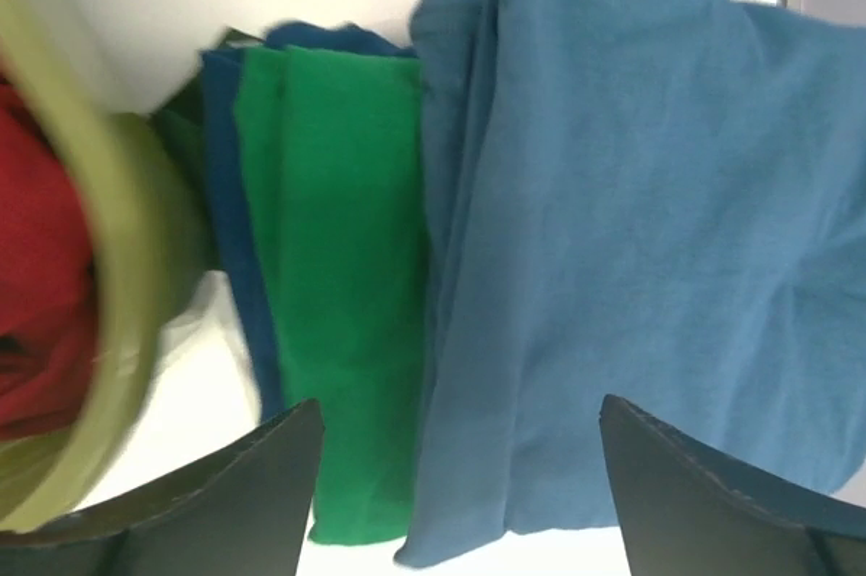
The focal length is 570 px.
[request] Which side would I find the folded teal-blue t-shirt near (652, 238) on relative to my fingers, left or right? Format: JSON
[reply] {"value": "right"}
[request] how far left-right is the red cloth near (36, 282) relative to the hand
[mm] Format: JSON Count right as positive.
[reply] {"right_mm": -123}
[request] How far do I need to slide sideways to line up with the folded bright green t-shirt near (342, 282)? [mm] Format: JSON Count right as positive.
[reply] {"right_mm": -40}
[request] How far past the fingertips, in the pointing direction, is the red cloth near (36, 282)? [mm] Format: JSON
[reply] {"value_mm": 36}
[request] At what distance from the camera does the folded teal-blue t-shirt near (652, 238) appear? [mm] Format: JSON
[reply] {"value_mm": 194}
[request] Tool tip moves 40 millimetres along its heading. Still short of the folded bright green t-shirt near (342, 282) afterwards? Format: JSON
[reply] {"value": true}
